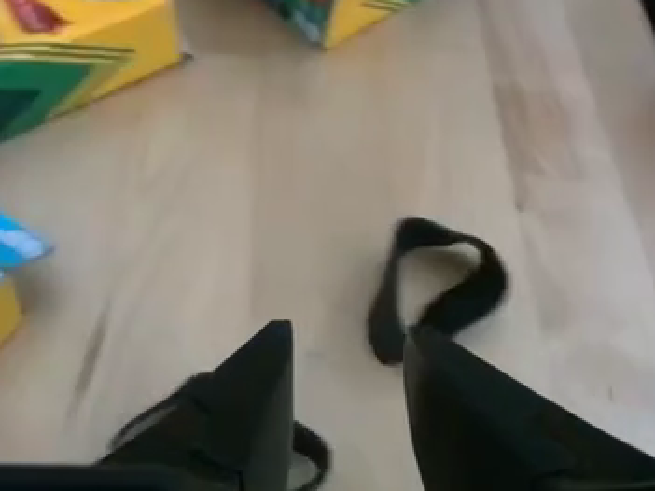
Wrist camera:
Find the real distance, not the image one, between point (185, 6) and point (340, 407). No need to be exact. 0.17 meters
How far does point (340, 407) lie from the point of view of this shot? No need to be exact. 0.16 meters
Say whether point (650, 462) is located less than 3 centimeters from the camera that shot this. no
